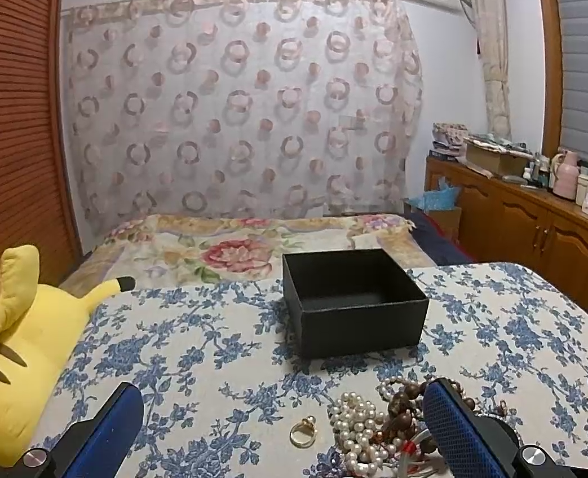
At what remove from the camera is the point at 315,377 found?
0.971 ft

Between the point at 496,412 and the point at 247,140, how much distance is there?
6.806 ft

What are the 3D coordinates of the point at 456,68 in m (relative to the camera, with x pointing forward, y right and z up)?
(2.100, 1.163, 1.272)

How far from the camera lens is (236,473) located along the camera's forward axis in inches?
7.85

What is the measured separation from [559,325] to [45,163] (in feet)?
4.687

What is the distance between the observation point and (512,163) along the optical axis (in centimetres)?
162.0

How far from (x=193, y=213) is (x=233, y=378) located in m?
2.020

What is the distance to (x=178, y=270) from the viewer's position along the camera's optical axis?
111.4cm

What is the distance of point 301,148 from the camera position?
7.154 ft

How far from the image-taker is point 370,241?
1.356 m

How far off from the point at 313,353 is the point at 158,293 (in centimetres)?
23.5

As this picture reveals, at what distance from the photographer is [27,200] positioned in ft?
2.819

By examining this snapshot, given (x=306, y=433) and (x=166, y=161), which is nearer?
(x=306, y=433)

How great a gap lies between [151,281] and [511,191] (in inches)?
66.21

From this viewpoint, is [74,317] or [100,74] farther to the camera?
[100,74]

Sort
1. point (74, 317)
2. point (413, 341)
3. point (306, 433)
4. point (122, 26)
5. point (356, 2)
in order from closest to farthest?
point (306, 433) < point (413, 341) < point (74, 317) < point (122, 26) < point (356, 2)

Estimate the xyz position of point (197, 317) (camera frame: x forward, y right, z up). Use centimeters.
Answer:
(38.6, -11.3, -9.0)

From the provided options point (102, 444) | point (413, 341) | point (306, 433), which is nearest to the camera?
point (102, 444)

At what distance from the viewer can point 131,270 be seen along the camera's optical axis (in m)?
1.036

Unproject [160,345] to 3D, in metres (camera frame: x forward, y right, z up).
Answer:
(0.334, -0.142, -0.109)

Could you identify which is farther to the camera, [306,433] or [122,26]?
[122,26]

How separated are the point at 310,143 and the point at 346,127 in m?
0.261

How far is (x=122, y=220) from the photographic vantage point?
212.6 cm
